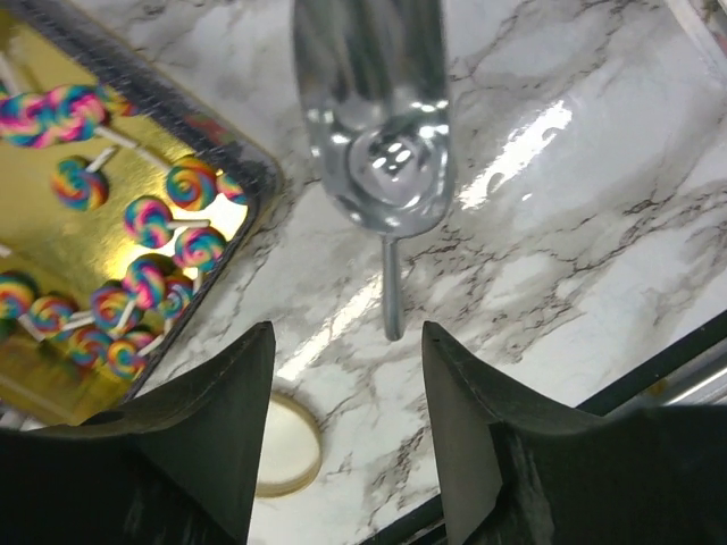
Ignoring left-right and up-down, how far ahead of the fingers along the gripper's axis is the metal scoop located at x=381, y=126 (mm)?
91 millimeters.
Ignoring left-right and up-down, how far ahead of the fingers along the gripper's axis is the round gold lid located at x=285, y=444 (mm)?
22 millimeters.
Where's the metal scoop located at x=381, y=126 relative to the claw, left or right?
Right.
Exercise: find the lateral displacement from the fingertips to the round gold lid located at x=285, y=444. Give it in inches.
1.8 inches left.
